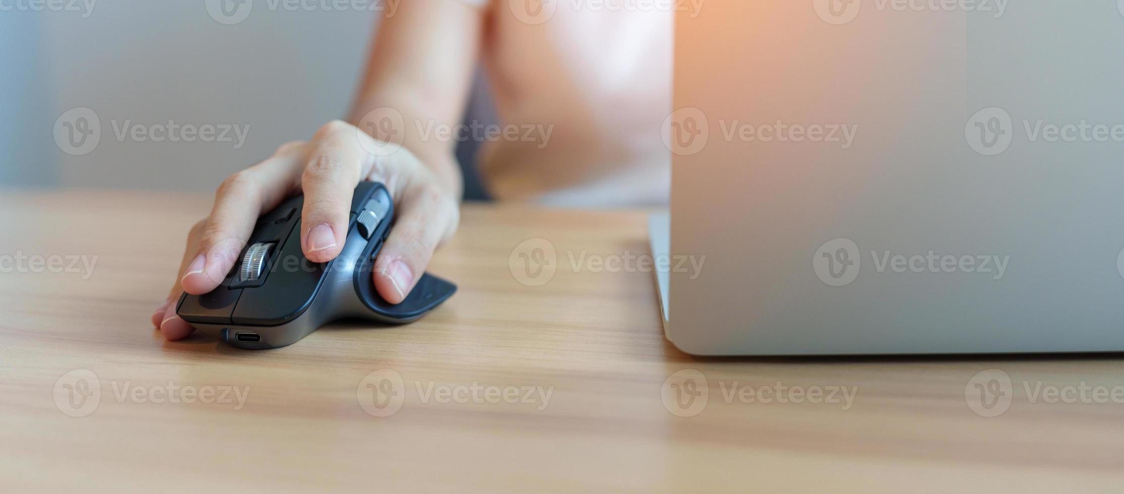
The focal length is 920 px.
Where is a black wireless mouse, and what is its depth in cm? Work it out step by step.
Location: (304, 284)
Edges: (180, 315), (452, 284)
Size in the image = √((452 − 180)² + (315 − 284)²) = 274 px
Physical size ≈ 9.3 cm
Distance from the camera = focal length × physical size ÷ size in the image = 920 × 9.3 ÷ 274 = 31.2 cm
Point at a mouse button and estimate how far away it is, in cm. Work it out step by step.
Location: (282, 288)
Edges: (250, 323), (307, 259)
Size in the image = √((307 − 250)² + (323 − 259)²) = 86 px
Physical size ≈ 2.8 cm
Distance from the camera = focal length × physical size ÷ size in the image = 920 × 2.8 ÷ 86 = 30.0 cm
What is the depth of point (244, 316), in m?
0.293
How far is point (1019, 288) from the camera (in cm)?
27.9
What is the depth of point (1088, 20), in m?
0.264
